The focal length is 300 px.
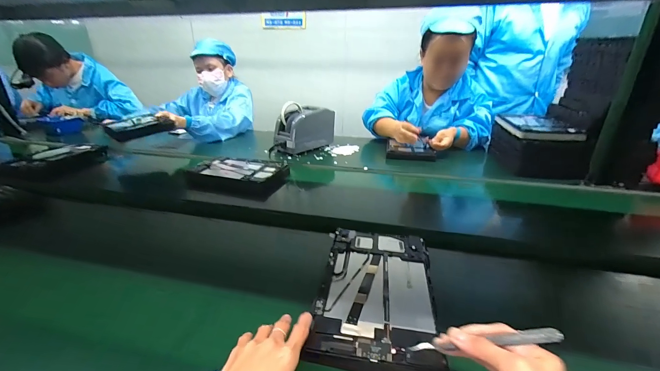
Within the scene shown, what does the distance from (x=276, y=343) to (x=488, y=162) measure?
3.320ft

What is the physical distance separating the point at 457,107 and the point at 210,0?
2.968 feet

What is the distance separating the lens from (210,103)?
4.747ft

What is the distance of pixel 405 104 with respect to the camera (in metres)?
1.134

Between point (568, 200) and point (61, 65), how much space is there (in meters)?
2.167

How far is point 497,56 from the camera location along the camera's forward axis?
123.8cm

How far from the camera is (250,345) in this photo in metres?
0.272

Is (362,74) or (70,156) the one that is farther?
(362,74)

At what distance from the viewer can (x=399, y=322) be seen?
0.350 metres

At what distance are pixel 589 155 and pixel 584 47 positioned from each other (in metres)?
0.342

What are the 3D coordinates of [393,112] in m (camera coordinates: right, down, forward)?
(0.246, -0.284, 1.147)

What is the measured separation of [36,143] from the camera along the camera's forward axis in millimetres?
1389

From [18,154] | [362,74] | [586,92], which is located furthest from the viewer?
[362,74]

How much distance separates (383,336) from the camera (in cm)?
33.3

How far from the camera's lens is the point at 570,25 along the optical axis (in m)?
1.182

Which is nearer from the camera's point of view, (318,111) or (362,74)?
(318,111)

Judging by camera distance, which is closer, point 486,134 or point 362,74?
point 486,134

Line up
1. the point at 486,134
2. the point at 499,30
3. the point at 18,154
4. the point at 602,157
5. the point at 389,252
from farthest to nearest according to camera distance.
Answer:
the point at 18,154, the point at 499,30, the point at 486,134, the point at 602,157, the point at 389,252

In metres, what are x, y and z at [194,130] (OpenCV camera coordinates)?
(-0.509, -0.209, 1.112)

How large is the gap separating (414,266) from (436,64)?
0.822 meters

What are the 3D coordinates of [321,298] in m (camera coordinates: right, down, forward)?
(-0.011, 0.149, 0.390)

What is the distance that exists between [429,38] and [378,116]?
0.311m

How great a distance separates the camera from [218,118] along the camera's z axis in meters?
1.178
